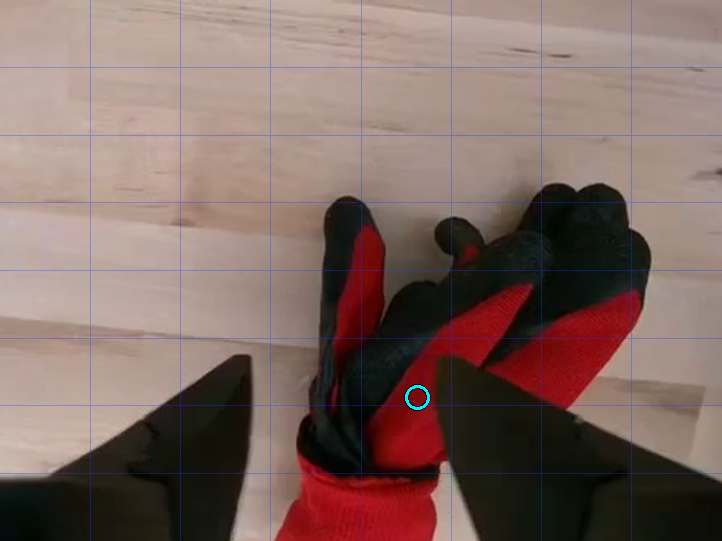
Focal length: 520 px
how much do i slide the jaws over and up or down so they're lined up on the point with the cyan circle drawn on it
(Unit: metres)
right by 0.026 m, then down by 0.030 m
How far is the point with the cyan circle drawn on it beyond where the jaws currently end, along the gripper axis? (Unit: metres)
0.044 m
